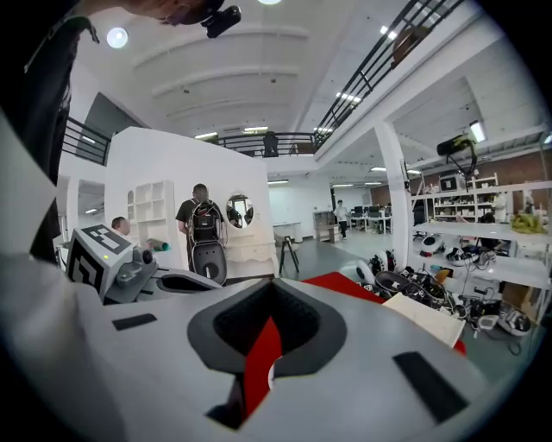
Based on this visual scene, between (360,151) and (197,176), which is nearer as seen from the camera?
(197,176)

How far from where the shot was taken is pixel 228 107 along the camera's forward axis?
4.348m

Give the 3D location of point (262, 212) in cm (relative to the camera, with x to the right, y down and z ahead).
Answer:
(-20.9, -8.1, 218.5)

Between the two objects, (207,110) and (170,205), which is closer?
(170,205)

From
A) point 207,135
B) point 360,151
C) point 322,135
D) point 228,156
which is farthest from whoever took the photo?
point 207,135

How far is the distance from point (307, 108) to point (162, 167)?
194.84 inches

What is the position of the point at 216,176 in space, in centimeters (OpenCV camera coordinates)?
(-96.4, -68.1, 201.3)

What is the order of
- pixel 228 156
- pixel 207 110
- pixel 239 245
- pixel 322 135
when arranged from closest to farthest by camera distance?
pixel 239 245
pixel 228 156
pixel 322 135
pixel 207 110

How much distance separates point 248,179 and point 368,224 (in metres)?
6.017

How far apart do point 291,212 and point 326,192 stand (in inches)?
65.79

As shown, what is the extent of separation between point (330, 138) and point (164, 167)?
3508mm

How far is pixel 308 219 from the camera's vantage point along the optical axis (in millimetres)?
4905

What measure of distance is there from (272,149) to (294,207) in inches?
86.97

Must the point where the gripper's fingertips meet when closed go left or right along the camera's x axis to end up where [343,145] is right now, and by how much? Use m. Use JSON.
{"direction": "right", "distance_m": 1.495}

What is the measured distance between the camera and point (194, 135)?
5.740 m

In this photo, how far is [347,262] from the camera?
2.361 metres

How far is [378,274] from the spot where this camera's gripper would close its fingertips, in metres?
1.986

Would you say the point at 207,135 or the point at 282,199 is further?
the point at 207,135

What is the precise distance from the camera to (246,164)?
214.6 centimetres

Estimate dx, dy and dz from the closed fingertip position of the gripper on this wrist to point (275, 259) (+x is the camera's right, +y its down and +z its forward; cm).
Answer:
(1.4, 53.4, 167.5)

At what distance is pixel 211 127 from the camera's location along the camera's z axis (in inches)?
212.61

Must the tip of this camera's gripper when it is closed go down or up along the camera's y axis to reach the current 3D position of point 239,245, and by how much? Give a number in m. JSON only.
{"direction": "down", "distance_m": 0.329}

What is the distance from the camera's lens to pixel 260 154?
4008 millimetres

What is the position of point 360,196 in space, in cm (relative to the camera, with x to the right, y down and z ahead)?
(395.4, -98.5, 541.4)

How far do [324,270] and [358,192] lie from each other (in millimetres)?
4860

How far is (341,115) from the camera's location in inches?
99.27

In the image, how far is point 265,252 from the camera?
1760 millimetres
